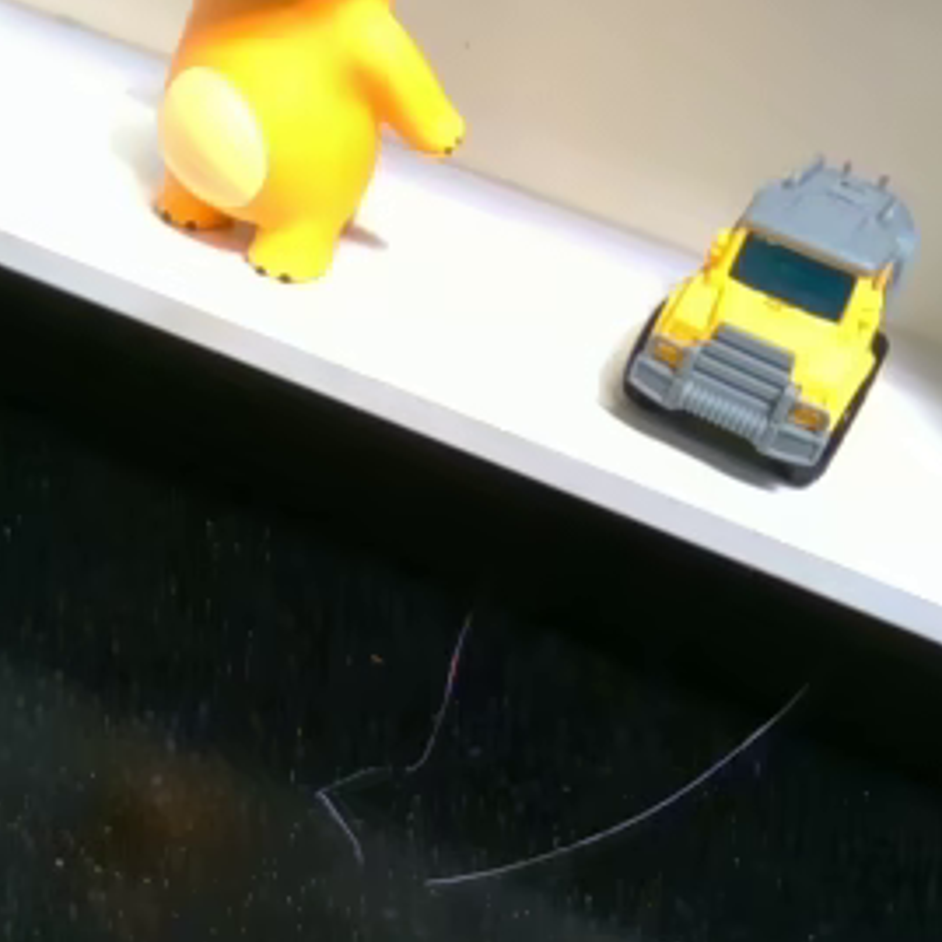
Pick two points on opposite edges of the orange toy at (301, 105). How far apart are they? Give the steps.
Actual size ≈ 8.2 cm
Opposite edges: (162, 105), (449, 105)
Size in pixels = 449 − 162 = 287 px
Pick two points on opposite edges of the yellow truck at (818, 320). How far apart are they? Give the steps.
Actual size ≈ 5.4 cm
Opposite edges: (706, 265), (885, 354)
Size in pixels = √((885 − 706)² + (354 − 265)²) = 200 px
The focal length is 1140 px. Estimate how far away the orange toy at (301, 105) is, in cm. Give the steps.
Distance = focal length × actual size / size in pixels = 1140 × 8.2 / 287 = 32.6 cm
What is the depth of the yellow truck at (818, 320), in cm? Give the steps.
Distance = focal length × actual size / size in pixels = 1140 × 5.4 / 200 = 30.8 cm
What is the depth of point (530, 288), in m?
0.386
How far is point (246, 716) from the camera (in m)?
0.325
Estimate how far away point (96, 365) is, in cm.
44.8
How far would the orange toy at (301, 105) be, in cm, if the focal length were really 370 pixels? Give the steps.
Distance = focal length × actual size / size in pixels = 370 × 8.2 / 287 = 10.6 cm
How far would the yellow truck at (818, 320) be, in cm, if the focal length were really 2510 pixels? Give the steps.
Distance = focal length × actual size / size in pixels = 2510 × 5.4 / 200 = 67.8 cm
